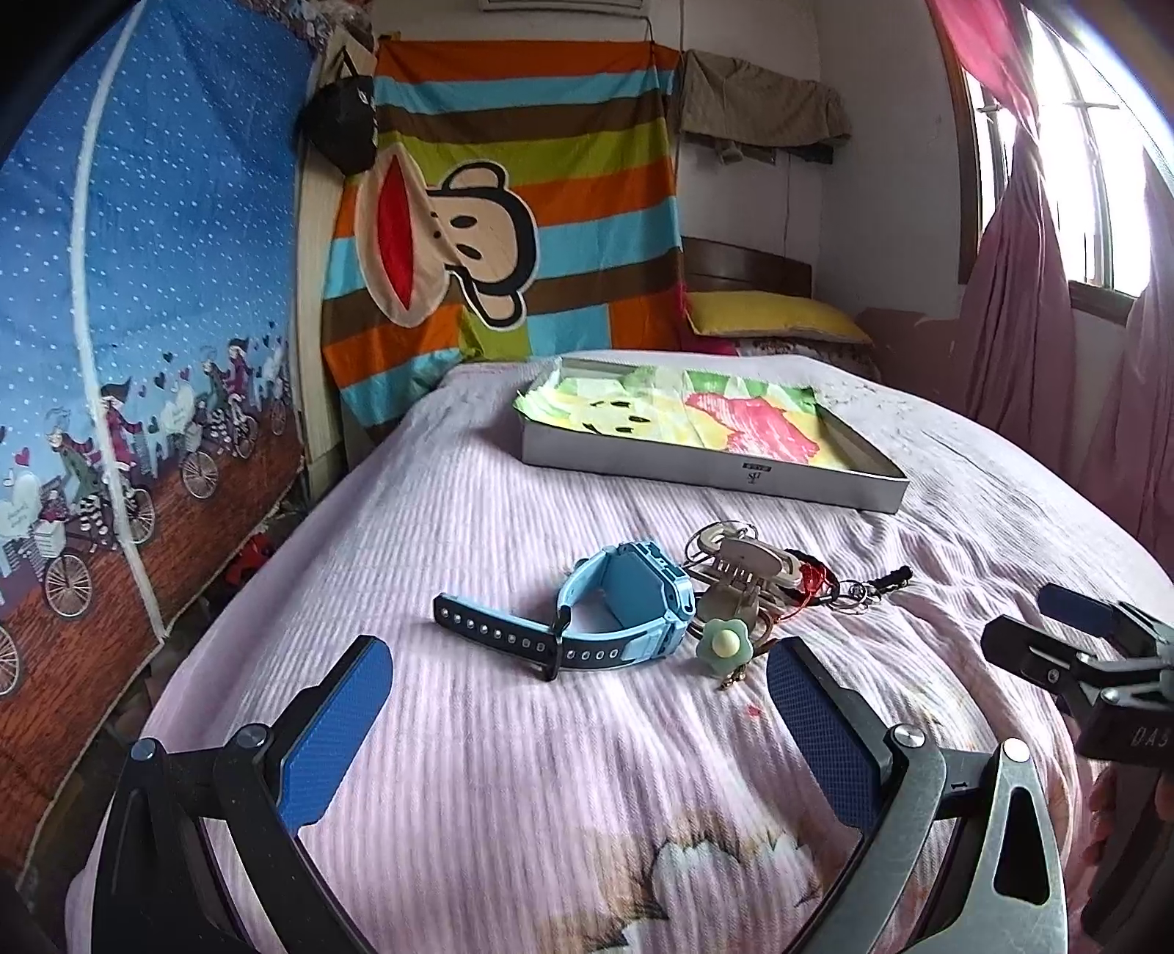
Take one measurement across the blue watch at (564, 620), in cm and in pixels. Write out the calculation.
Actual size: about 9.2 cm
Edge pixels: (478, 643), (692, 587)
Size in the image = sqrt((692 - 478)^2 + (643 - 587)^2) = 221 px
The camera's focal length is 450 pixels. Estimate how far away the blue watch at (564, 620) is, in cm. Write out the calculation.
Depth = focal length * actual size / size in the image = 450 * 9.2 / 221 = 18.7 cm
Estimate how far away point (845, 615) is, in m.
0.23
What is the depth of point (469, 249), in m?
1.34
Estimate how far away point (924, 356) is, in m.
1.10
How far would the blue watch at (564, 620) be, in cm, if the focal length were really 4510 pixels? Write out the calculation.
Depth = focal length * actual size / size in the image = 4510 * 9.2 / 221 = 187.7 cm
